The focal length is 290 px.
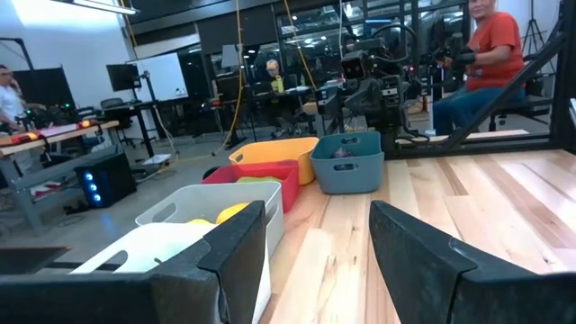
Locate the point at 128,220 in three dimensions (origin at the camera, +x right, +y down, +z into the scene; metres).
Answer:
(-1.577, 0.536, 2.809)

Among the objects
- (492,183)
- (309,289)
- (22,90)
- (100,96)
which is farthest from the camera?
(100,96)

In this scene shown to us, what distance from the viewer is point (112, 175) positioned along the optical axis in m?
3.29

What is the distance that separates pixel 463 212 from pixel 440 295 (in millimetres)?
452

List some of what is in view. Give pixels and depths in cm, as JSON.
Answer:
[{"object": "table", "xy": [468, 207], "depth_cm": 46.0}]

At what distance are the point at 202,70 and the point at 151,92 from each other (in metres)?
0.73

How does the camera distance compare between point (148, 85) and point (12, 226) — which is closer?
point (12, 226)

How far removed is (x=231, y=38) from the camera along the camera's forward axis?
3848mm

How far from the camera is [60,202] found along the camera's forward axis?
3295 millimetres

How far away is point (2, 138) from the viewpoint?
2.33 m

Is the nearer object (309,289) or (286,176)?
(309,289)

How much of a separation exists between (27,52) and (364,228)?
193.30 inches

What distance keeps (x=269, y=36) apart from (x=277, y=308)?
386.9 centimetres

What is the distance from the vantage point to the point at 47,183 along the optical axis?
3.25 metres

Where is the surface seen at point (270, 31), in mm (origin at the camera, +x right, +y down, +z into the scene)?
(-262, -1712, 3721)

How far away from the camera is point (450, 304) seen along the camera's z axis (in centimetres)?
6.1

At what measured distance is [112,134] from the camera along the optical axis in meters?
3.66

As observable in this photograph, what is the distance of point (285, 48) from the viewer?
12.217 feet
